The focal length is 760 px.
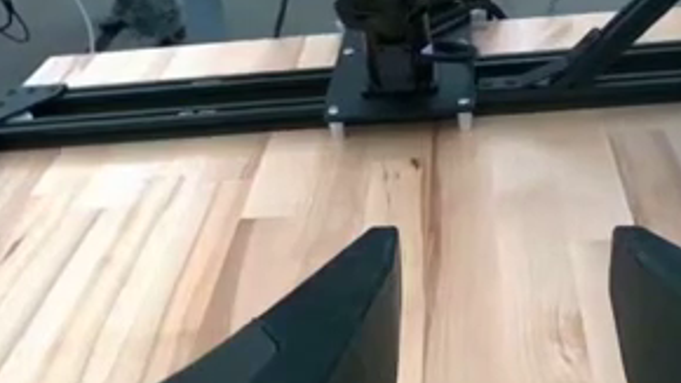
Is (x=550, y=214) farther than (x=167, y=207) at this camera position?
No

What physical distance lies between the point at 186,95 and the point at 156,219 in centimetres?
16.8

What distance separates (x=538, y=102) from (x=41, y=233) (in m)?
0.400

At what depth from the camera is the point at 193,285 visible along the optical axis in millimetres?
525

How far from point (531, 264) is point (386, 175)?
5.83 inches

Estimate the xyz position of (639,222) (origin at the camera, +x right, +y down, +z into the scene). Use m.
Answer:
(0.202, 0.021, 0.494)

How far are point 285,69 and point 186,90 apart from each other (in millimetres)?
94

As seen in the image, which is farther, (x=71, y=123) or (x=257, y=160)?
(x=71, y=123)

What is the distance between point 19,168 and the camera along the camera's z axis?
26.98 inches

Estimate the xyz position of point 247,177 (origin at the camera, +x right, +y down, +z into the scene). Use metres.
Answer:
(-0.070, -0.012, 0.615)

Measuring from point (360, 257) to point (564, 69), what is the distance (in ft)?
1.825

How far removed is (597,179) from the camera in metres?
0.539

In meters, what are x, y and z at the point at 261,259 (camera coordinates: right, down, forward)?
(-0.051, 0.045, 0.532)

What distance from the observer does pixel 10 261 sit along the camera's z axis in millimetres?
579

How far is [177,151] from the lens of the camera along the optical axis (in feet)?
2.183

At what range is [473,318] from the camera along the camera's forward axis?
1.494 feet

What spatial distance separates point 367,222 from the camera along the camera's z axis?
0.545 m

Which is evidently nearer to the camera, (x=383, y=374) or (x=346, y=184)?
(x=383, y=374)

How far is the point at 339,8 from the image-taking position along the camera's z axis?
1.939 feet

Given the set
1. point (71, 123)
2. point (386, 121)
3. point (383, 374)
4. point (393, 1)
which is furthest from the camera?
point (71, 123)

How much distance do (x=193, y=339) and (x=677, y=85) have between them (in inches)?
16.56

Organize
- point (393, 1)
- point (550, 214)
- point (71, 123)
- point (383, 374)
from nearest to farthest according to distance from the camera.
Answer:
point (383, 374) → point (550, 214) → point (393, 1) → point (71, 123)

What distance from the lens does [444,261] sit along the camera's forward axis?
500 millimetres
